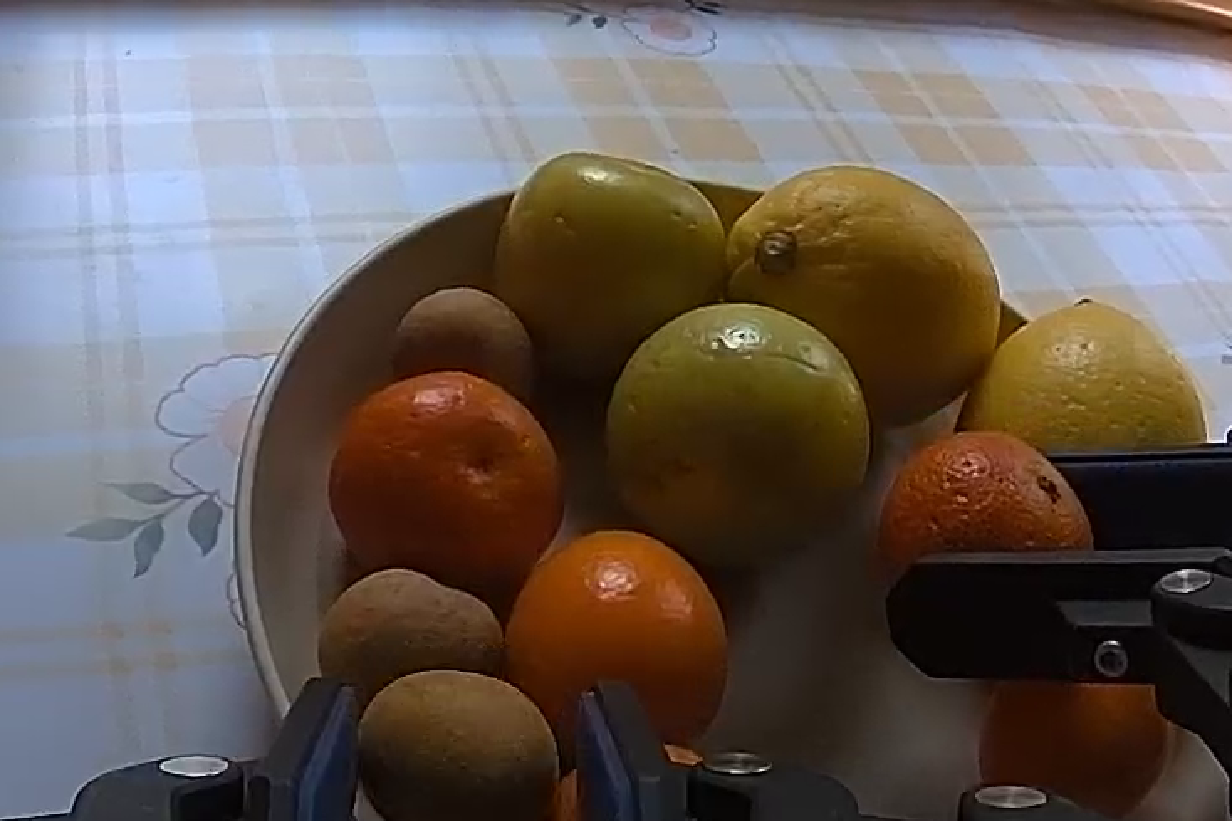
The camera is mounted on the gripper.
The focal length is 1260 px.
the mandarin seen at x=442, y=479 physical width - 3.8 centimetres
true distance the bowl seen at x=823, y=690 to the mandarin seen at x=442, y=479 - 8.2 centimetres
